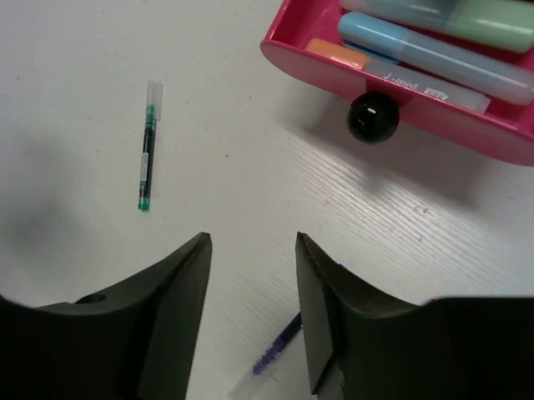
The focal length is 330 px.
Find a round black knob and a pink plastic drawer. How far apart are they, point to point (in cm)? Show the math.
Round black knob: pixel (373, 114), depth ≈ 18.3 cm
Pink plastic drawer: pixel (501, 133), depth ≈ 15.4 cm
Difference in the image plane ≈ 5.5 cm
Depth difference = 18.3 - 15.4 = 2.9 cm
Total distance = √(difference in the image plane² + depth difference²) = √(5.5² + 2.9²) = 6.2 cm
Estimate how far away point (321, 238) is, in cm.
27.0
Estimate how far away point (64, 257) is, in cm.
35.6
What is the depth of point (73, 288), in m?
0.34
